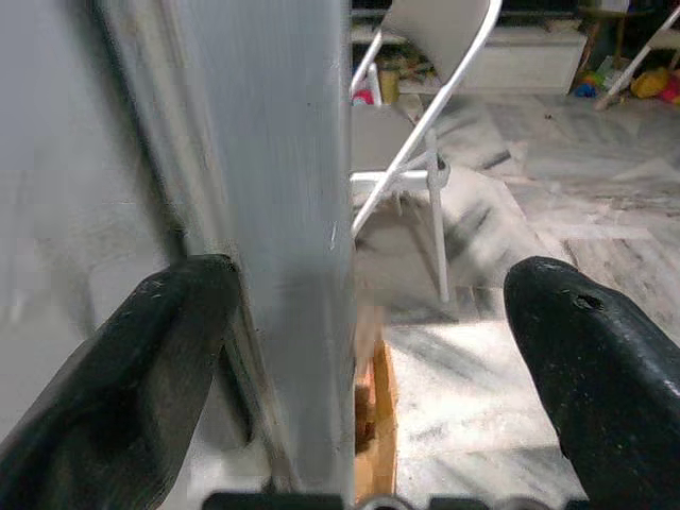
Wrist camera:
the spot at (456, 420) z distance from camera (meters)	0.867
the spot at (542, 225) compared to the spot at (447, 358), nearer	spot at (447, 358)
distance camera to the spot at (582, 284) (meters)	0.081
range to the spot at (616, 275) (meters)	1.128
